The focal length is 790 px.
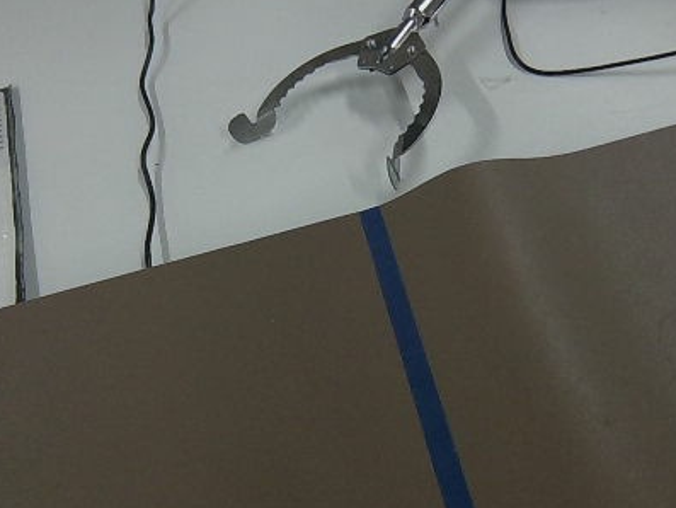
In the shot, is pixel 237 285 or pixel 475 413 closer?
pixel 475 413

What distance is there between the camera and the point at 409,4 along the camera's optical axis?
25.10 inches

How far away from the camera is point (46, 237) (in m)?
0.552

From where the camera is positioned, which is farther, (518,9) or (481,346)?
(518,9)

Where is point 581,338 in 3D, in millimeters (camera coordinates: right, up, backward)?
(99, -34, -318)

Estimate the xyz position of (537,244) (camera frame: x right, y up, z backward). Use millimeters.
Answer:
(88, 4, -348)

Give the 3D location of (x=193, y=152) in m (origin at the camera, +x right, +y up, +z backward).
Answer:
(-0.103, 0.072, -0.578)

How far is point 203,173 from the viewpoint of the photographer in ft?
1.848

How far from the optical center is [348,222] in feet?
1.233

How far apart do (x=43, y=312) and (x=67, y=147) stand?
258mm

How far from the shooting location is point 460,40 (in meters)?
0.599

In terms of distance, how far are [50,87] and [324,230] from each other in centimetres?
37.4

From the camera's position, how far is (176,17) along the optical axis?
0.679 metres

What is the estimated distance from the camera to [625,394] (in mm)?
300

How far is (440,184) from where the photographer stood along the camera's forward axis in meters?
0.374

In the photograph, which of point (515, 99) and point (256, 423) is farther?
point (515, 99)

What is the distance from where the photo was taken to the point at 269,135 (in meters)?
0.573

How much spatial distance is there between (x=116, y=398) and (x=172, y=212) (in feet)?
0.735

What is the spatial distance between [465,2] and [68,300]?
398 mm

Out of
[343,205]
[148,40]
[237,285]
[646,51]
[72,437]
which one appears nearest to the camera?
[72,437]

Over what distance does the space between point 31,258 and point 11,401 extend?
21.2cm

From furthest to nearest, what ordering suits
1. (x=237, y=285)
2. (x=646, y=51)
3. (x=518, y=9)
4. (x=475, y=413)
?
(x=518, y=9) → (x=646, y=51) → (x=237, y=285) → (x=475, y=413)

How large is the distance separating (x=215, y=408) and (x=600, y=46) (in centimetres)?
40.0
